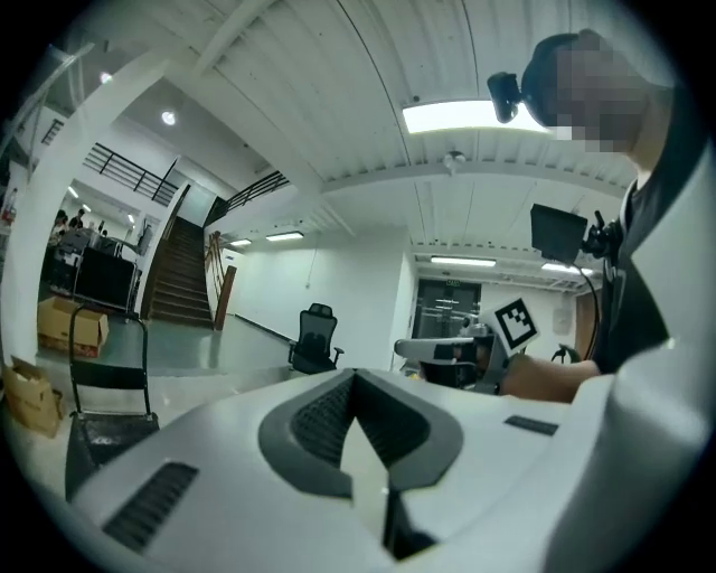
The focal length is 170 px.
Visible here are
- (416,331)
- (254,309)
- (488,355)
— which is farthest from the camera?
(416,331)

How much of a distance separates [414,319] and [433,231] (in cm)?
294.7

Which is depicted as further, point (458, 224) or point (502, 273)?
point (502, 273)

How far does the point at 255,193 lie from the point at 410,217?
3821mm

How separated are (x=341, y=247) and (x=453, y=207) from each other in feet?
7.087

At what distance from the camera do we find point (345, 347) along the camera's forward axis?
112.53 inches

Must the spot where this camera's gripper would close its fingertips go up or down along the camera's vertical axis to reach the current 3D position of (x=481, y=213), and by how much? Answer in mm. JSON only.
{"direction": "up", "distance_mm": 1144}

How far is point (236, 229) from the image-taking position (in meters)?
4.267

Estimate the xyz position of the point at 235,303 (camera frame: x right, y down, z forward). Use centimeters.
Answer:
(-384.8, 53.1, 478.1)

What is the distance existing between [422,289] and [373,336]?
307.8cm

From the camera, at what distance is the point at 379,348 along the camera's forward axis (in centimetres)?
260.5

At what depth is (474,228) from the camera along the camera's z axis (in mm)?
2434

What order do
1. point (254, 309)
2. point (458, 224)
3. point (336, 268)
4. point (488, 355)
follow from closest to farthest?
1. point (488, 355)
2. point (458, 224)
3. point (336, 268)
4. point (254, 309)

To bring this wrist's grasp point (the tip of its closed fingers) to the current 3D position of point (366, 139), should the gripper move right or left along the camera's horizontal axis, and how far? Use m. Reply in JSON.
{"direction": "right", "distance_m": 0.107}

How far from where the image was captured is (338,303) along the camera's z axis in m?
3.125

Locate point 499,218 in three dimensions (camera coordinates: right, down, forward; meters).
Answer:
(2.173, -1.037, 2.000)

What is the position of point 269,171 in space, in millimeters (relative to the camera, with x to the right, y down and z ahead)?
(-3310, -4448, 5359)

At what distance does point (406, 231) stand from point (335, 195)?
146.7cm

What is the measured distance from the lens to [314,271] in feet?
11.763

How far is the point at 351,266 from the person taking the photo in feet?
10.465

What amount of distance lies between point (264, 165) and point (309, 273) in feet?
17.234

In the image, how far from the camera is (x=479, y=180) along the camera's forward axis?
152.9cm

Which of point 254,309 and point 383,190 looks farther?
point 254,309

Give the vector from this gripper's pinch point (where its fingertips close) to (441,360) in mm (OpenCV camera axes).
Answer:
(108, 46, 95)

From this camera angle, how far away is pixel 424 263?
422.1 cm

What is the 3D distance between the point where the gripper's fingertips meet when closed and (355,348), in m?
2.844

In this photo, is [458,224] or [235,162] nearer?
[458,224]
